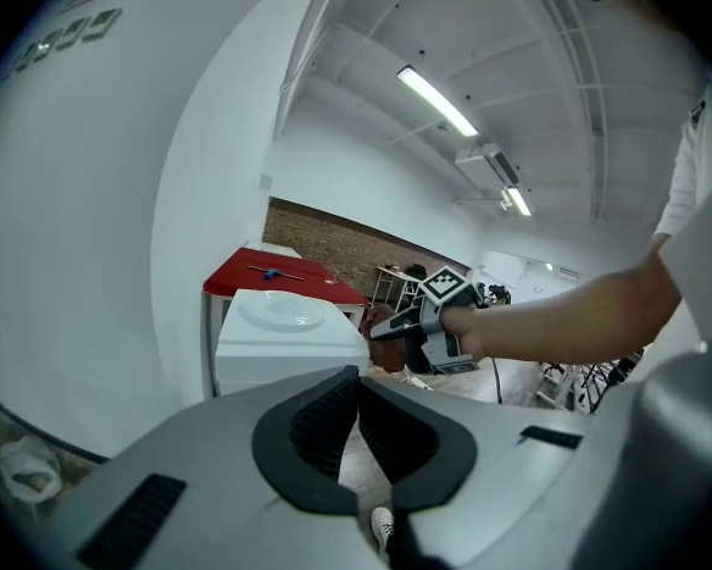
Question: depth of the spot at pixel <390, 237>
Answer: About 3.33 m.

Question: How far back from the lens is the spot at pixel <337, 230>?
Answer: About 2.89 m.

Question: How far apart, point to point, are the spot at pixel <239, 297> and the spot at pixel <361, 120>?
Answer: About 3.31 m.

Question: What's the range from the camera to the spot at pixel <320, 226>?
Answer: About 2.76 m.

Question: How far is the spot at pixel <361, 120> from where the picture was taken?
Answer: About 2.35 m.

